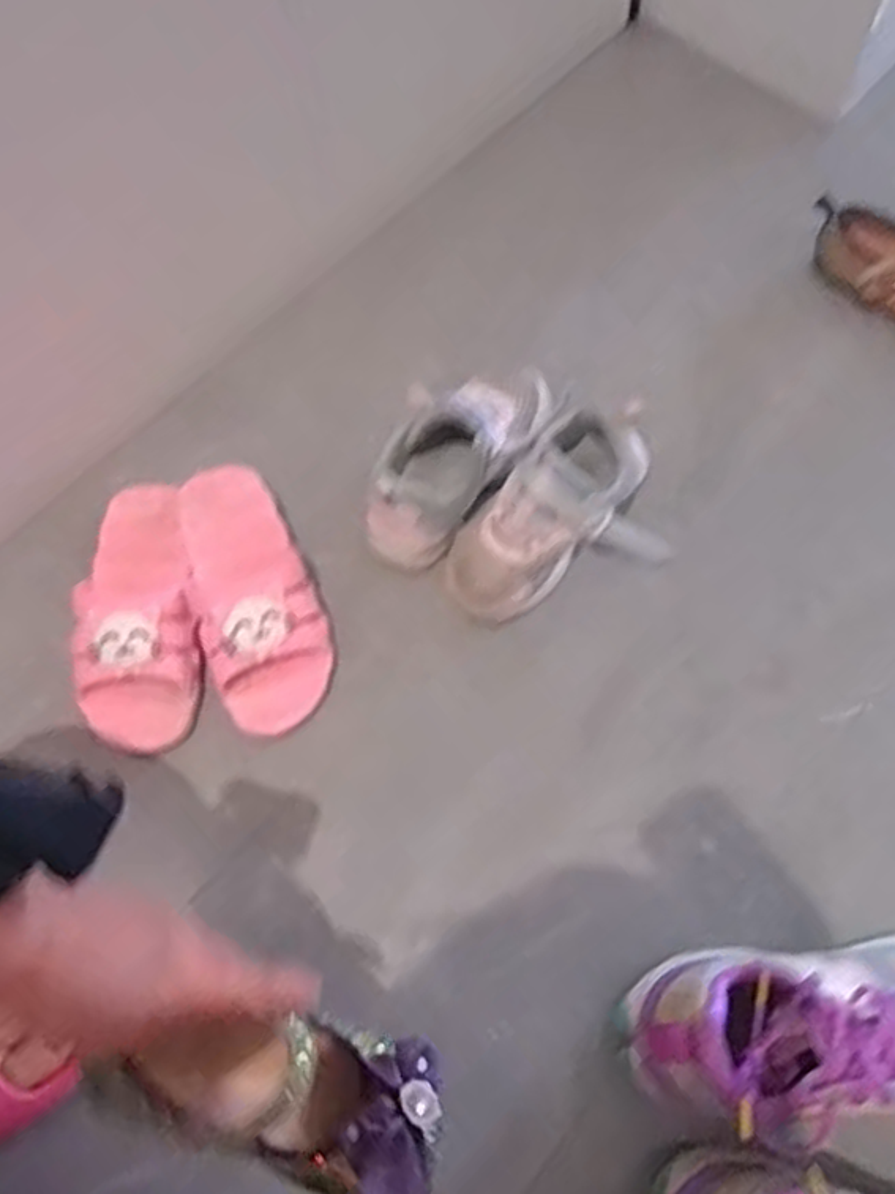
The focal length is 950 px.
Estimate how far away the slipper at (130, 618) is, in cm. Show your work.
Edges: (116, 494), (155, 754)
Actual size across the view ≈ 18.6 cm
Size in pixels = √((155 − 116)² + (754 − 494)²) = 263 px
Distance from the camera = focal length × actual size ÷ size in pixels = 950 × 18.6 ÷ 263 = 67.2 cm
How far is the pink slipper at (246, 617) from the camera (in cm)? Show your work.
Edges: (220, 465), (291, 729)
Actual size across the view ≈ 19.5 cm
Size in pixels = √((291 − 220)² + (729 − 465)²) = 273 px
Distance from the camera = focal length × actual size ÷ size in pixels = 950 × 19.5 ÷ 273 = 67.9 cm
